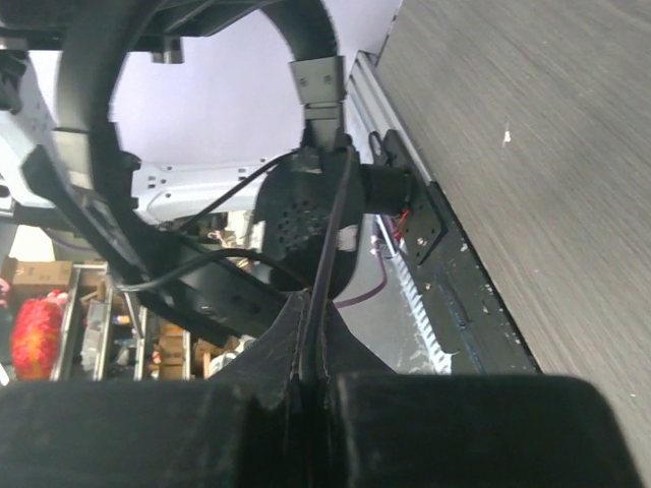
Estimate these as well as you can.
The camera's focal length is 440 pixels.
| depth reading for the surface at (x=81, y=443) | 3 cm |
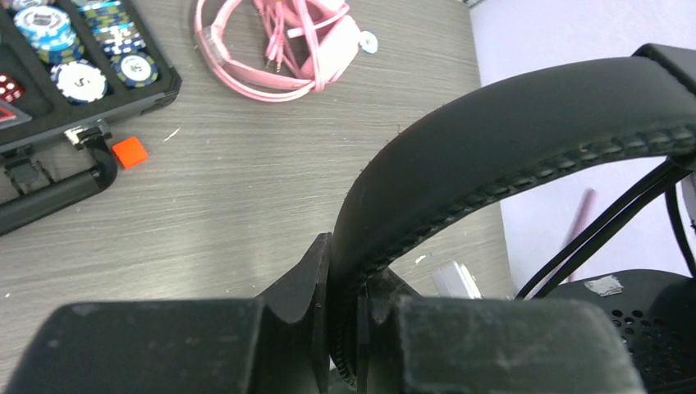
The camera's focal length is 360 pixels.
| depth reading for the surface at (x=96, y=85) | 35 cm |
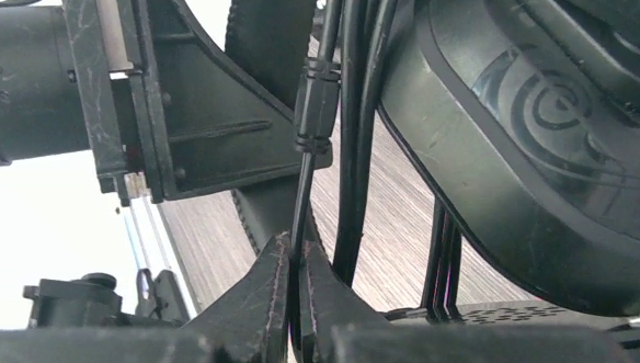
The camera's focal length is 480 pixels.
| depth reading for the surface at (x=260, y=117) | 21 cm |
